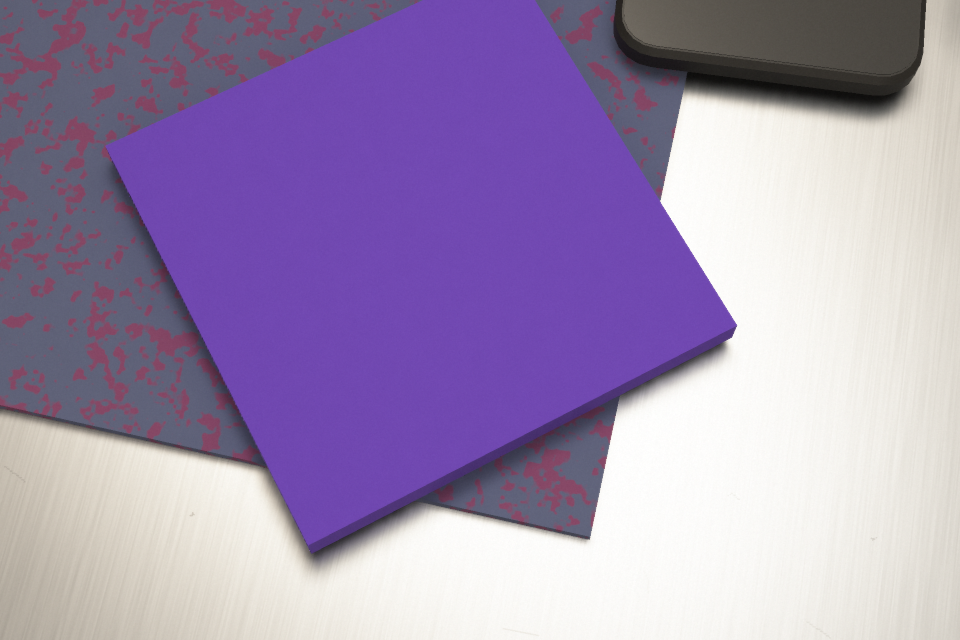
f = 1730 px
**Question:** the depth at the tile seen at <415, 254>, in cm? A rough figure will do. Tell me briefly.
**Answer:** About 38 cm from the camera.

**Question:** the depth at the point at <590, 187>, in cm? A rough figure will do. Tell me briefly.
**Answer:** About 39 cm from the camera.

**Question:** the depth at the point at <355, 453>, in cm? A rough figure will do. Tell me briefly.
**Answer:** About 37 cm from the camera.

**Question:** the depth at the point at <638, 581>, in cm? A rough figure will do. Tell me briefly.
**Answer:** About 37 cm from the camera.

